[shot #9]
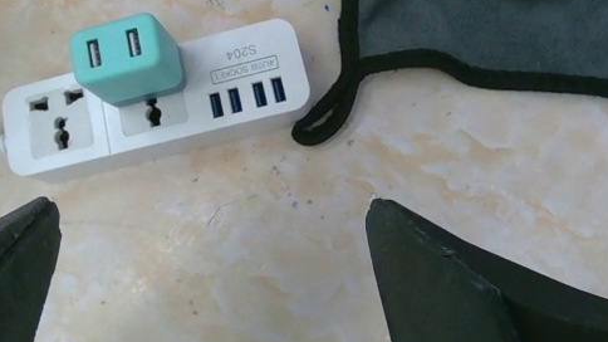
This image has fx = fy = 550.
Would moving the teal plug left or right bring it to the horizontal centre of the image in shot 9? right
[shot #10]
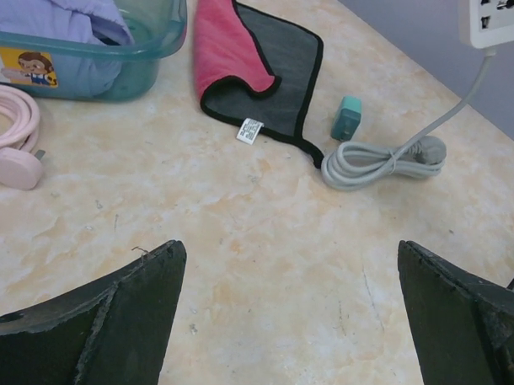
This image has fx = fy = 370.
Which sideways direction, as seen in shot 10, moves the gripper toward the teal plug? right
